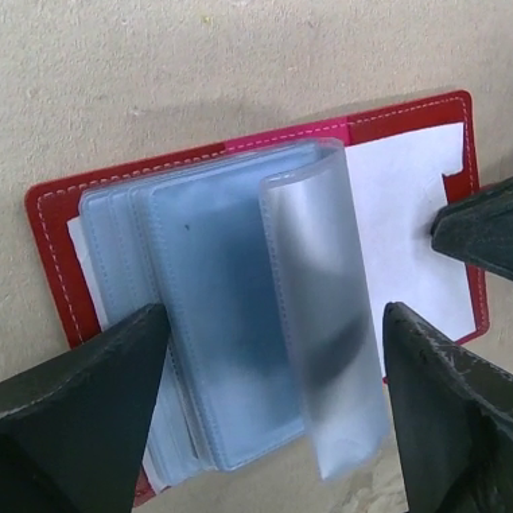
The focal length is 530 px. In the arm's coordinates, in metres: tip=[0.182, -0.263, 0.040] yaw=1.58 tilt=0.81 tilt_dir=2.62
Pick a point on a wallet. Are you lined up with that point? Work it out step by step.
Wallet: pixel (306, 189)
Going straight down, the gripper lands at: (274, 314)
Error right in the image ≈ 0.005 m
Error up in the image ≈ 0.036 m
Image right, in the arm's axes = (cos(yaw), sin(yaw)) = (cos(1.58), sin(1.58)) = (-0.009, 1.000)
Image up, in the arm's axes = (-sin(yaw), cos(yaw)) = (-1.000, -0.009)
Move = error right × image right + error up × image up = 0.005 × (-0.009, 1.000) + 0.036 × (-1.000, -0.009) = (-0.036, 0.005) m
Goal = tip + move = (0.182, -0.263) + (-0.036, 0.005) = (0.146, -0.258) m
Distance to move = √((-0.036)² + 0.005²) = 0.036 m
Lined up (within 0.02 m)? 0.036 ≥ 0.02, so no
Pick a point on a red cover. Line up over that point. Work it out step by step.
Red cover: pixel (51, 201)
Going straight down, the gripper lands at: (274, 314)
Error right in the image ≈ -0.054 m
Error up in the image ≈ 0.031 m
Image right, in the arm's axes = (cos(yaw), sin(yaw)) = (cos(1.58), sin(1.58)) = (-0.009, 1.000)
Image up, in the arm's axes = (-sin(yaw), cos(yaw)) = (-1.000, -0.009)
Move = error right × image right + error up × image up = -0.054 × (-0.009, 1.000) + 0.031 × (-1.000, -0.009) = (-0.031, -0.054) m
Goal = tip + move = (0.182, -0.263) + (-0.031, -0.054) = (0.151, -0.317) m
Distance to move = √((-0.031)² + (-0.054)²) = 0.062 m
Lined up before moving (within 0.02 m)? 0.062 ≥ 0.02, so no
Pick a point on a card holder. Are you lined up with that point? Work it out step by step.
Card holder: pixel (244, 241)
Going straight down, the gripper lands at: (274, 314)
Error right in the image ≈ -0.005 m
Error up in the image ≈ 0.020 m
Image right, in the arm's axes = (cos(yaw), sin(yaw)) = (cos(1.58), sin(1.58)) = (-0.009, 1.000)
Image up, in the arm's axes = (-sin(yaw), cos(yaw)) = (-1.000, -0.009)
Move = error right × image right + error up × image up = -0.005 × (-0.009, 1.000) + 0.020 × (-1.000, -0.009) = (-0.020, -0.005) m
Goal = tip + move = (0.182, -0.263) + (-0.020, -0.005) = (0.162, -0.268) m
Distance to move = √((-0.020)² + (-0.005)²) = 0.021 m
Lined up (within 0.02 m)? 0.021 ≥ 0.02, so no
